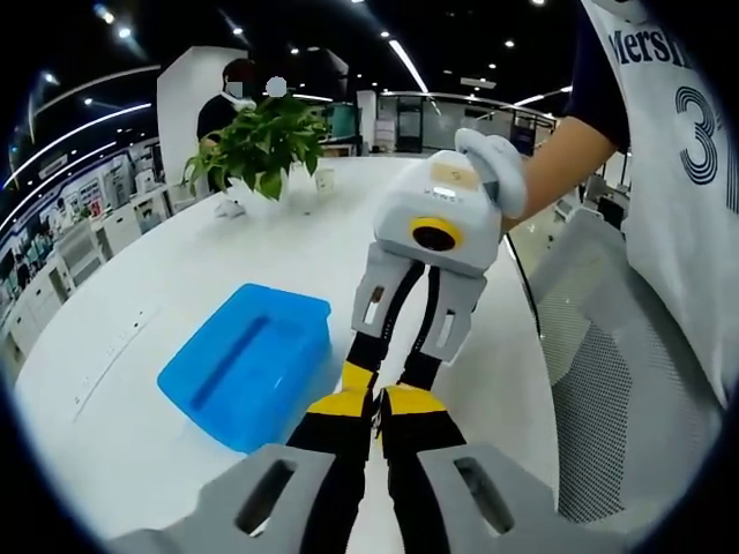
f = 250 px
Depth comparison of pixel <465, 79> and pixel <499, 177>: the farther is pixel <465, 79>.
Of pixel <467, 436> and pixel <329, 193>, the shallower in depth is pixel <467, 436>.
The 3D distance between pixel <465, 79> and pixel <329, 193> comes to 580.8 centimetres.
